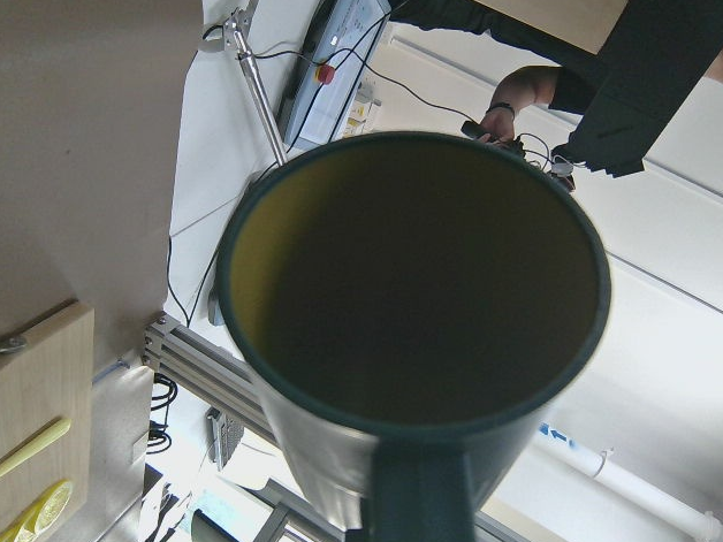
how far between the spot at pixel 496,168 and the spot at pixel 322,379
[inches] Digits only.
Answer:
3.0
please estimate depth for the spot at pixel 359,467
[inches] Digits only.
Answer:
3.6
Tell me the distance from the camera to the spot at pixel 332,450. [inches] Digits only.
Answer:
3.5
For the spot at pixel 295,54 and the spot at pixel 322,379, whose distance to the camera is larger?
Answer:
spot at pixel 295,54
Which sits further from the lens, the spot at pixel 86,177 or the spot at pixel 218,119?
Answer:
spot at pixel 218,119
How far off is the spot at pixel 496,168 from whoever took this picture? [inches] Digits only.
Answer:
4.6
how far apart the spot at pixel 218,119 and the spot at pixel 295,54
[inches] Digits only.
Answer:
7.1
